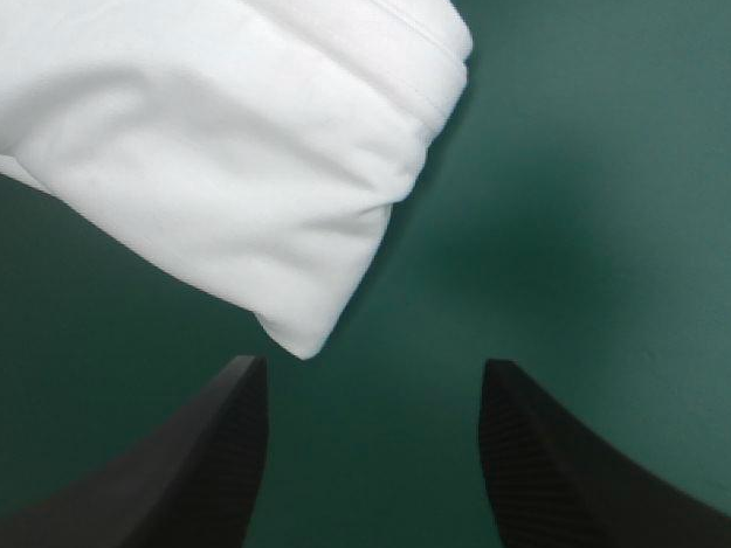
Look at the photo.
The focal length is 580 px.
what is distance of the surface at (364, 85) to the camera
~19.1cm

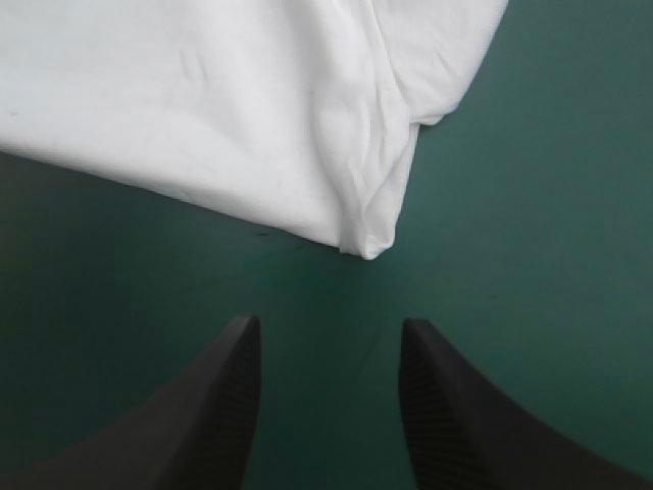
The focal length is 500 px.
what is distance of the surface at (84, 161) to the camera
~24.1cm

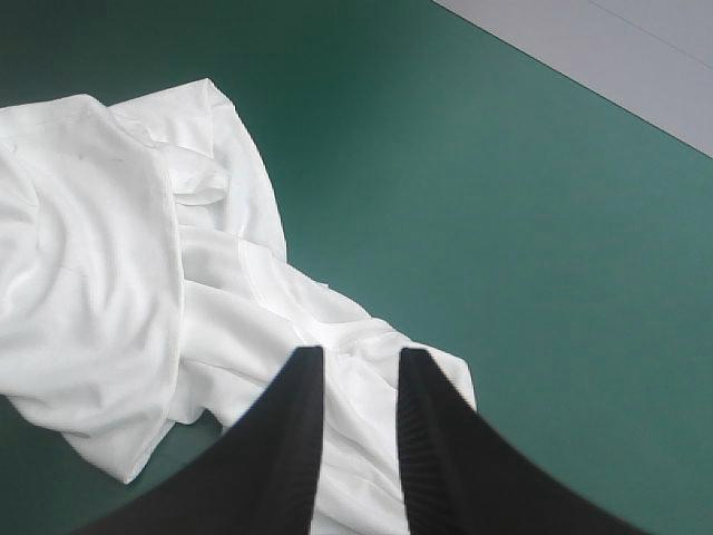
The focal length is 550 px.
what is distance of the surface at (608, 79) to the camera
~64.4cm

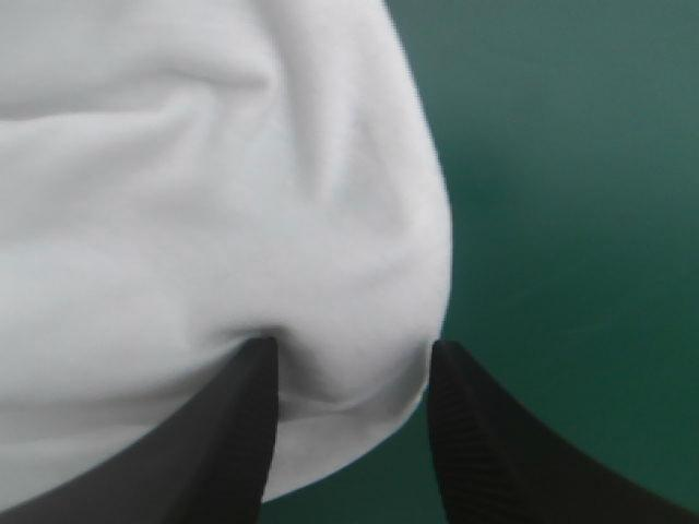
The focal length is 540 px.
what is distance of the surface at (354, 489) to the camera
~16.1cm

